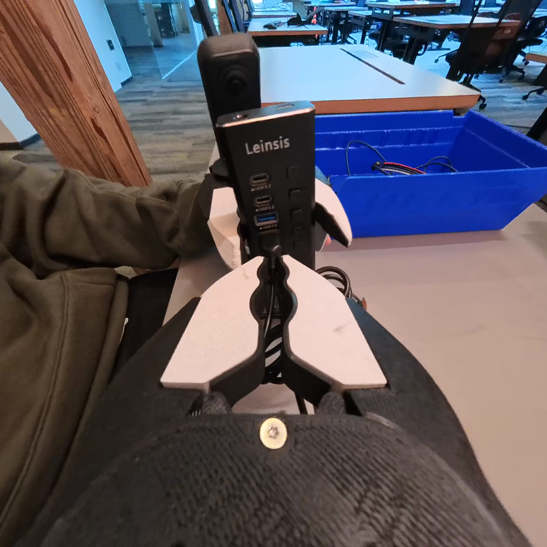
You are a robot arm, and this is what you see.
Check whether the distance from the camera to the point at <176, 226> exceeds 8.3 inches.
a. No
b. Yes
b
Estimate the camera's range to the point at <43, 283>.
a. 8.6 inches
b. 15.2 inches
a
I need to know if the point at <181, 153> is closer than 210 inches to the camera.
a. Yes
b. No
a
Estimate the camera's range to the point at <323, 171>.
a. 25.0 inches
b. 17.8 inches
b
Length of the straight line joining the point at <323, 171> and the point at <43, 283>?
a. 17.6 inches
b. 8.3 inches
c. 1.8 inches
d. 3.9 inches
a
Say which is more distant from the camera: the point at <289, 160> or the point at <126, 47>.
a. the point at <289, 160>
b. the point at <126, 47>
b
